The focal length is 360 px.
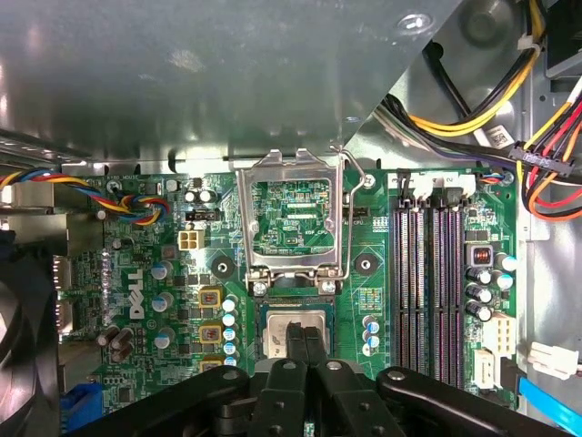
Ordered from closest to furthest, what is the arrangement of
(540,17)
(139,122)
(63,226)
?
(139,122), (63,226), (540,17)

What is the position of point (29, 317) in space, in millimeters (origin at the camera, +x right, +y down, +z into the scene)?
(-97, 34, 133)

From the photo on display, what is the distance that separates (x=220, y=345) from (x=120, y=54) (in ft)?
0.509

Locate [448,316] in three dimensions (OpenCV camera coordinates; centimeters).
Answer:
(8.2, 4.7, 18.4)

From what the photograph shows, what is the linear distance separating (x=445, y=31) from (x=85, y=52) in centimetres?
19.3

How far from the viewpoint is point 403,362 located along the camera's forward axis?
18.5 cm

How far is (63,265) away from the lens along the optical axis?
18.4cm

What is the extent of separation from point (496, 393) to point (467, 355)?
0.077 ft

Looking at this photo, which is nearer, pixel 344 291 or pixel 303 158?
pixel 303 158

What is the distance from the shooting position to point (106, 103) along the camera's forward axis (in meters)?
0.096

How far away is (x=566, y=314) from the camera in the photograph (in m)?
0.204

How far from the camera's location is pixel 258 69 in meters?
0.077

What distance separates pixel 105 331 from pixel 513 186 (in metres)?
0.226

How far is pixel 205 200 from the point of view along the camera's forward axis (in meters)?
0.176

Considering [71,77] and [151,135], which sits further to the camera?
[151,135]

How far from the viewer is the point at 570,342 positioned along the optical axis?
0.205 meters

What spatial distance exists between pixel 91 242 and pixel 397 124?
0.530 feet

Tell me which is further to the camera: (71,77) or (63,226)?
(63,226)

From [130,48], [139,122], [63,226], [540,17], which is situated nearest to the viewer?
[130,48]

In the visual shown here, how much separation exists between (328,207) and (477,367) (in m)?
0.114

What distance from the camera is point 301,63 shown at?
0.243ft

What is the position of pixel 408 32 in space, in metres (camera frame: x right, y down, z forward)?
(0.021, -0.033, 0.061)

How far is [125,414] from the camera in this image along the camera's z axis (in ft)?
0.279
